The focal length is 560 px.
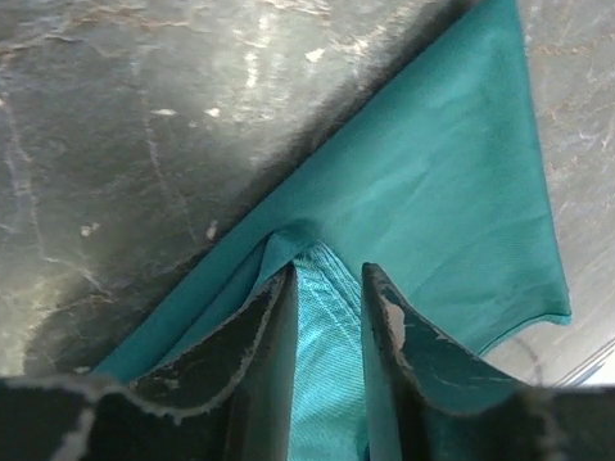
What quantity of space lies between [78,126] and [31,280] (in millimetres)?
35

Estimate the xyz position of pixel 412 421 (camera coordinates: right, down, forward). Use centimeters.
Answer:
(1.3, 2.3, 6.6)

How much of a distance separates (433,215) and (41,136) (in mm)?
134

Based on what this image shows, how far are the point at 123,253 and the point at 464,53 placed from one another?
0.099 meters

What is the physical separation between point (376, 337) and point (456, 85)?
0.254ft

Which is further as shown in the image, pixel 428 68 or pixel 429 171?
pixel 429 171

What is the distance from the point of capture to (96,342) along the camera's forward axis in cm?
13.5

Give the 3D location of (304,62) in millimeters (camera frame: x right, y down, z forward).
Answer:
(-1, -37, 121)

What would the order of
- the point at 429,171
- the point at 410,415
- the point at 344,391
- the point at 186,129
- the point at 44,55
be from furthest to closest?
the point at 344,391 > the point at 429,171 > the point at 186,129 > the point at 44,55 > the point at 410,415

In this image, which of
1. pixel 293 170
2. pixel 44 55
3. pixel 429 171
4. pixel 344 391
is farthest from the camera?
pixel 344 391

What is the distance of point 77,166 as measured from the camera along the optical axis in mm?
104

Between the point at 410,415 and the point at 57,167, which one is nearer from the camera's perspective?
the point at 410,415

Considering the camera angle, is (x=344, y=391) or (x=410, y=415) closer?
(x=410, y=415)

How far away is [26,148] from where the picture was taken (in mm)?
96

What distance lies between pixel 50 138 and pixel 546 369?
1.737 feet

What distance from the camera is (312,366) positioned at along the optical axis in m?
0.207

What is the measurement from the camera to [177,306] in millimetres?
142

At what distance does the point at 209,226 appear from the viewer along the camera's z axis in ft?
0.440

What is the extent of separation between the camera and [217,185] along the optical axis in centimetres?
12.7

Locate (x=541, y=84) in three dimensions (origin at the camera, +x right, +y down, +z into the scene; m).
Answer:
(0.083, -0.052, 0.191)

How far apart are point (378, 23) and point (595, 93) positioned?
142 mm

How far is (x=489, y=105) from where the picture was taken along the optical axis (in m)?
0.168

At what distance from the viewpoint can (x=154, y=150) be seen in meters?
0.112
